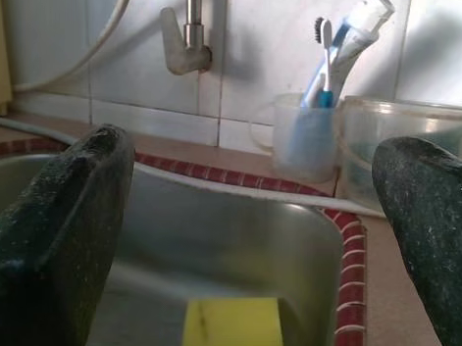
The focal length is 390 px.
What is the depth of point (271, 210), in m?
0.382
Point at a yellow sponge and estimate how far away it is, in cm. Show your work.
Location: (229, 331)
Edge pixels: (183, 331), (281, 331)
Size in the image = 281 - 183 = 98 px
Actual size ≈ 9.3 cm
Depth = focal length × actual size / size in the image = 390 × 9.3 / 98 = 37.0 cm
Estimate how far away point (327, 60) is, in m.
0.346
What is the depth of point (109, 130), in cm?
9.5
